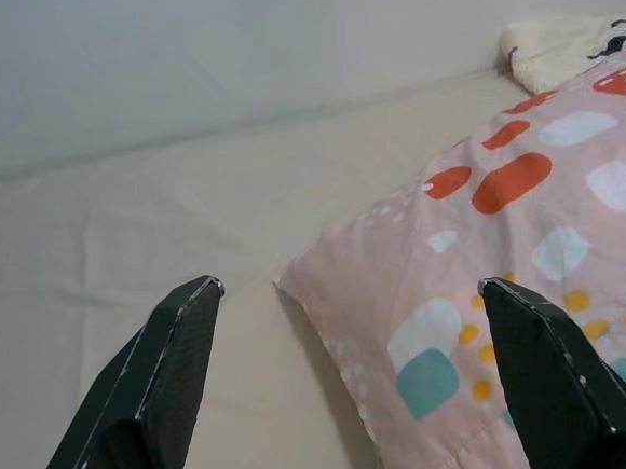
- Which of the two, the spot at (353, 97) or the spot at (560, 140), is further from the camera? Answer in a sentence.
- As for the spot at (353, 97) and the spot at (560, 140), the farther away is the spot at (353, 97).
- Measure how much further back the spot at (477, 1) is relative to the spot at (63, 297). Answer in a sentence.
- From the camera, the spot at (477, 1) is more distant than the spot at (63, 297) by 8.5 in.
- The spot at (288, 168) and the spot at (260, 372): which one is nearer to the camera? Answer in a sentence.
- Of the spot at (260, 372) and the spot at (288, 168), the one nearer the lens is the spot at (260, 372).
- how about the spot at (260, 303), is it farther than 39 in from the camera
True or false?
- False
